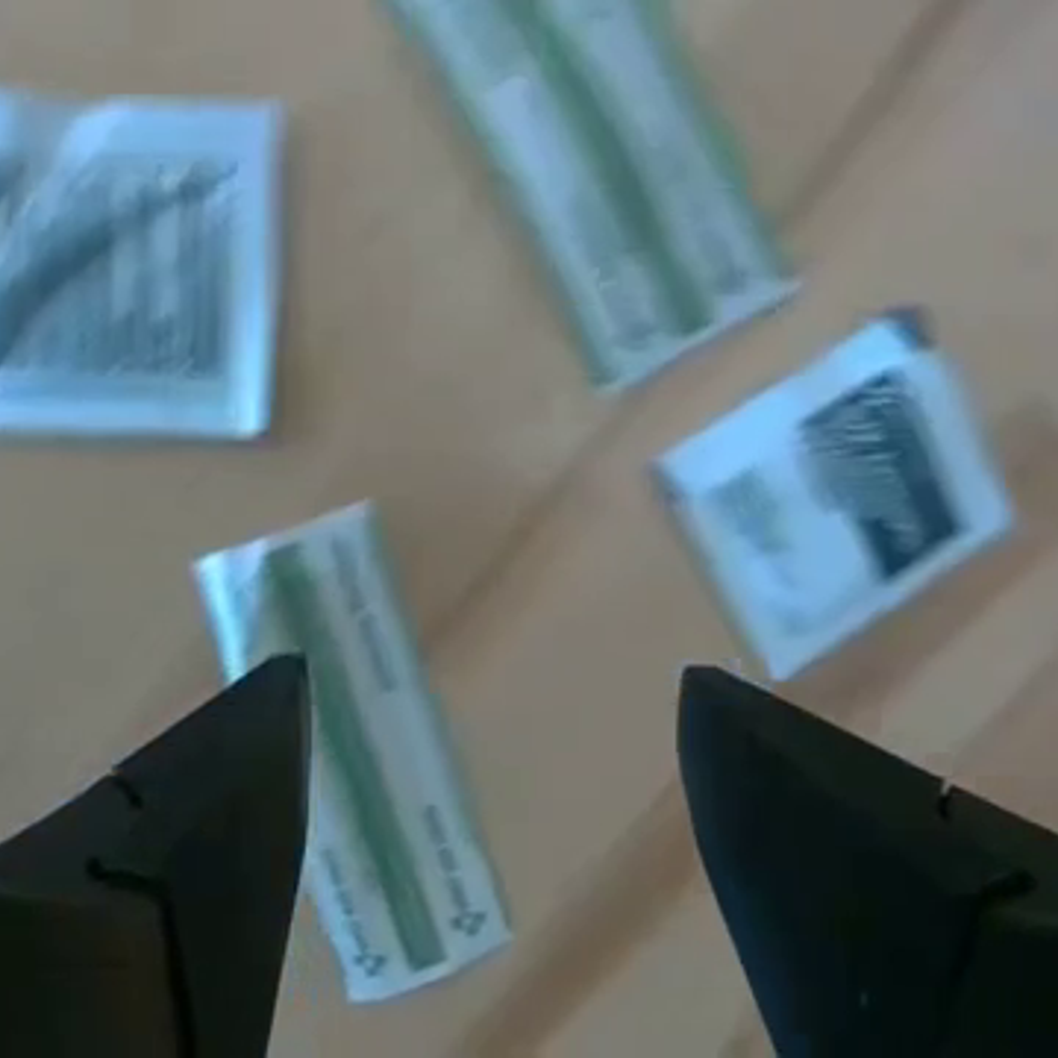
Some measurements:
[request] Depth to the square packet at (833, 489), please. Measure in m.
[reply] 0.176 meters.
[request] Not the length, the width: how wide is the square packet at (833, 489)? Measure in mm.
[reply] 58 millimeters.
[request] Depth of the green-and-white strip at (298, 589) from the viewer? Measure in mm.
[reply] 168 millimeters.
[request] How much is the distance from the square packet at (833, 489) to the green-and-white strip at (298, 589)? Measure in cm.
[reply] 10.0 centimeters.
